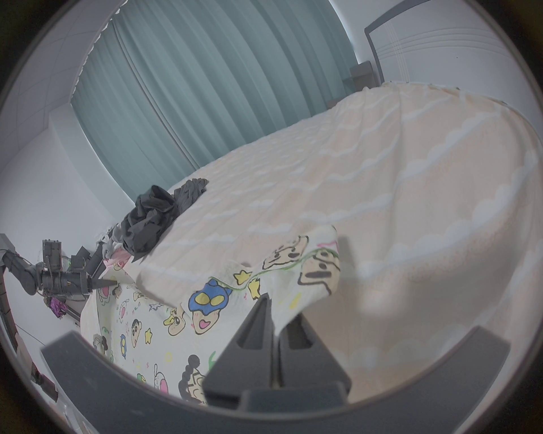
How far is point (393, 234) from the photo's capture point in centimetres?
11.1

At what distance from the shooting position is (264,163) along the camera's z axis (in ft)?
1.482

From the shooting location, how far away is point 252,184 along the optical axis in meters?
0.366

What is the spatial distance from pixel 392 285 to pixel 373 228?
0.060 metres

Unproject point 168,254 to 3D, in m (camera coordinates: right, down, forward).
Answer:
(-0.251, 0.090, 0.307)

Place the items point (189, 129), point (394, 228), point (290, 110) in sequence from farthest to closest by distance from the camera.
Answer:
point (189, 129) > point (290, 110) > point (394, 228)

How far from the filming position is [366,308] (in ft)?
0.292

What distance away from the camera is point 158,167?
4.676 ft

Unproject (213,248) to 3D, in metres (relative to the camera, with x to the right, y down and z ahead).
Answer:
(-0.098, 0.054, 0.239)

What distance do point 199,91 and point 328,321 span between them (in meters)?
1.545

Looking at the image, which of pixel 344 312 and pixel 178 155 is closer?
pixel 344 312

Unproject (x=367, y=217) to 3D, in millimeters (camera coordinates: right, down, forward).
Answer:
(104, 0, 142)

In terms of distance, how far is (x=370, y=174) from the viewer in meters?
0.173

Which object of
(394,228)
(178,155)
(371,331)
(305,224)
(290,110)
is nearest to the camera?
(371,331)

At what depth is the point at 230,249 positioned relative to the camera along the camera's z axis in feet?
0.686

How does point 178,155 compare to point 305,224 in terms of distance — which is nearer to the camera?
point 305,224

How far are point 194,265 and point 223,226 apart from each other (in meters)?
0.088

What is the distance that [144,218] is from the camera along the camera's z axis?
444 mm

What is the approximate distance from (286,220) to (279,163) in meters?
0.247

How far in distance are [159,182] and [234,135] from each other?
120.3cm

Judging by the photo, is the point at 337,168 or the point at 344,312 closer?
the point at 344,312

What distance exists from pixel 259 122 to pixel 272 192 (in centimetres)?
110.5

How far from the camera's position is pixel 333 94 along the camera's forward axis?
0.914 m
